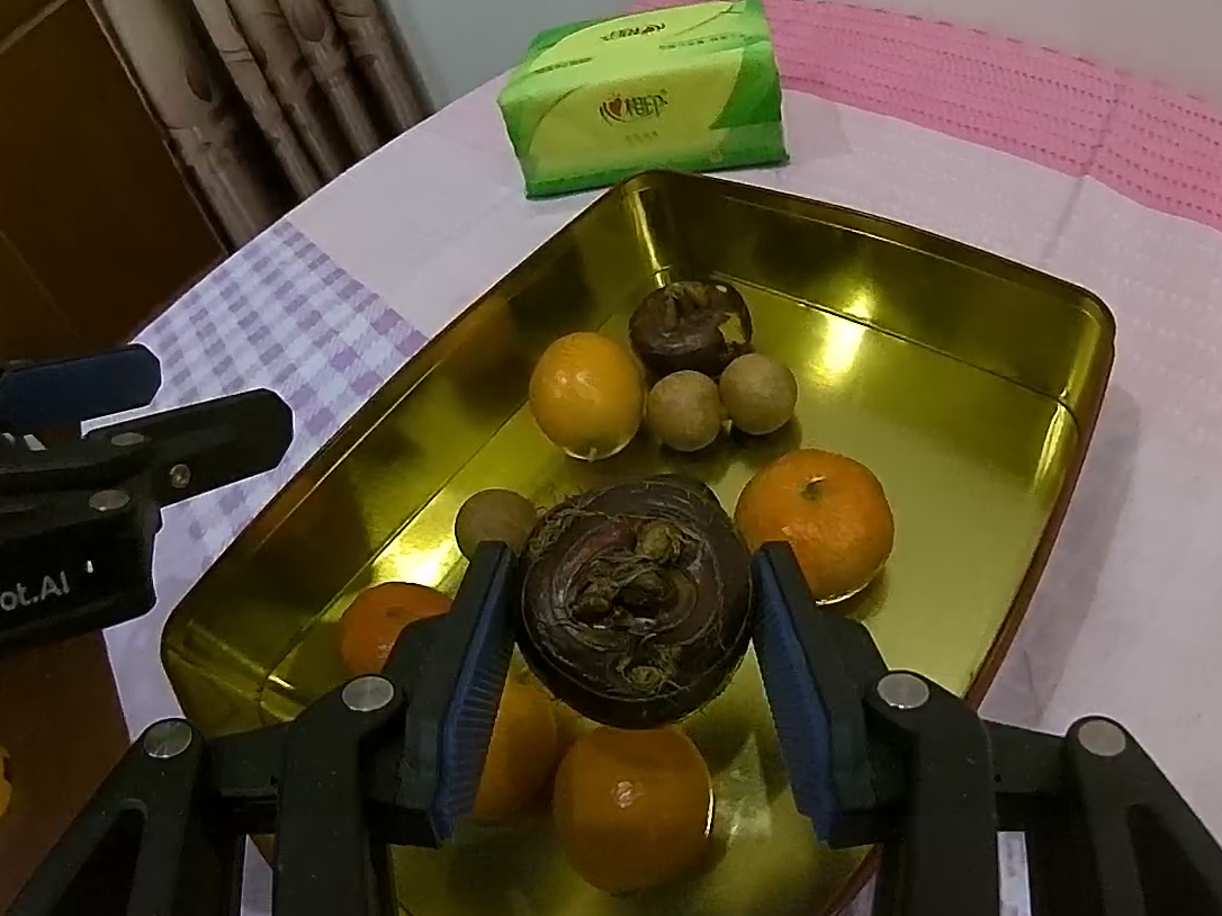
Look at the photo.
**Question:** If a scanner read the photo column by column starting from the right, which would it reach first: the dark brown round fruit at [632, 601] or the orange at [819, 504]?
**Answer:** the orange

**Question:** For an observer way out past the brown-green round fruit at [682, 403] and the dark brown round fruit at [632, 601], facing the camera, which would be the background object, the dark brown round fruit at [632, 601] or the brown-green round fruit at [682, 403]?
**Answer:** the dark brown round fruit

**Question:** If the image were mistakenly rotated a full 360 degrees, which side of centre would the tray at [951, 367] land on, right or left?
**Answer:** right

